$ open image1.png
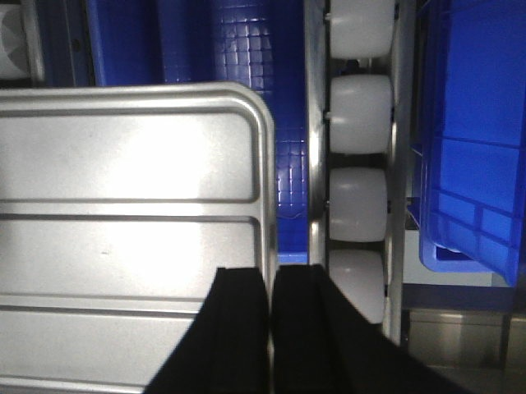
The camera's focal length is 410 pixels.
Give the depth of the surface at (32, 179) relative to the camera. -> approximately 156 millimetres
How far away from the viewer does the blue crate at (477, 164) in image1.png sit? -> approximately 450 millimetres
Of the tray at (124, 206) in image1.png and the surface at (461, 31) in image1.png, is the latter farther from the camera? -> yes
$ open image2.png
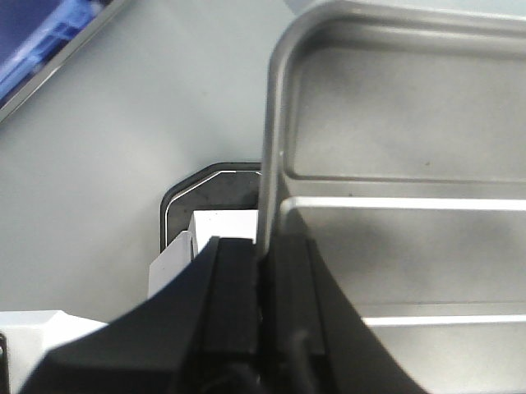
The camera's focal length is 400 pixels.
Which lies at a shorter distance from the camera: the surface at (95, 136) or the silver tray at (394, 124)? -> the silver tray at (394, 124)
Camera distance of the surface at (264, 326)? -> approximately 87 millimetres
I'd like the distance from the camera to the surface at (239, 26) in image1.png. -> approximately 693 millimetres
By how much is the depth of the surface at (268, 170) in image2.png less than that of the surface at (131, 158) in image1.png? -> 25 millimetres
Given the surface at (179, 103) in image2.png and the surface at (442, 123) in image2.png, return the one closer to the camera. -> the surface at (442, 123) in image2.png
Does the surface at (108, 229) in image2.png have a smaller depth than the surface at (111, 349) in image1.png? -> no
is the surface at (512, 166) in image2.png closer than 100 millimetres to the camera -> no
